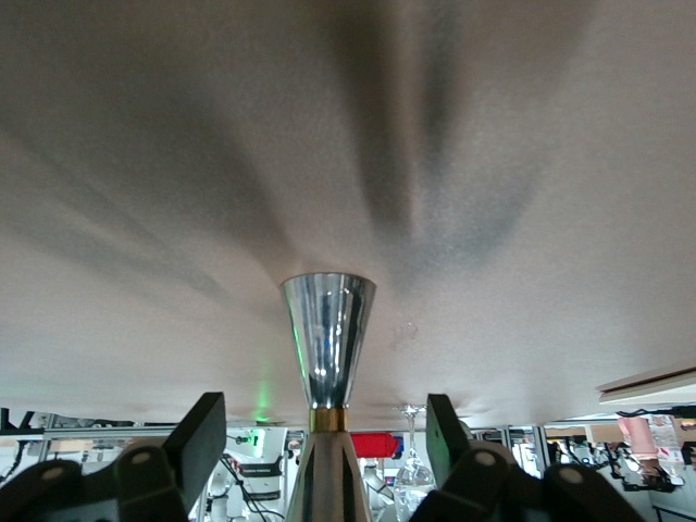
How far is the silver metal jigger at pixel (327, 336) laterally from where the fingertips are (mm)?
Close to 1 millimetre to the right.
